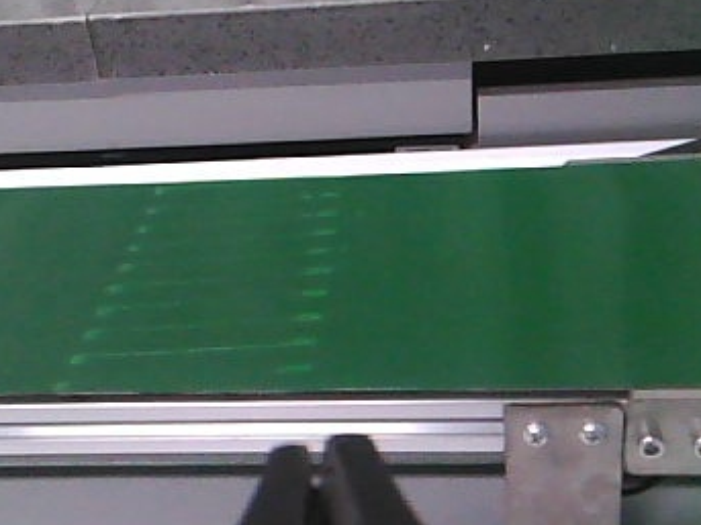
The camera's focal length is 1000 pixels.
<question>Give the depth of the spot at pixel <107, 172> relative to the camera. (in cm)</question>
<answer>61.4 centimetres</answer>
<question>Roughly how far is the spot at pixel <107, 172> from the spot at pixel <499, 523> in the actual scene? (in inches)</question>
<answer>14.5 inches</answer>
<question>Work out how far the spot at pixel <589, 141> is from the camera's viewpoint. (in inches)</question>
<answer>23.3 inches</answer>
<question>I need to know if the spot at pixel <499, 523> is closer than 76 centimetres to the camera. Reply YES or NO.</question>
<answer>YES</answer>
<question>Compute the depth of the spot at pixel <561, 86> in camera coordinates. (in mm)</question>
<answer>578 millimetres</answer>
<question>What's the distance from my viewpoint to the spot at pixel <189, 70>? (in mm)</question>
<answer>576 millimetres</answer>
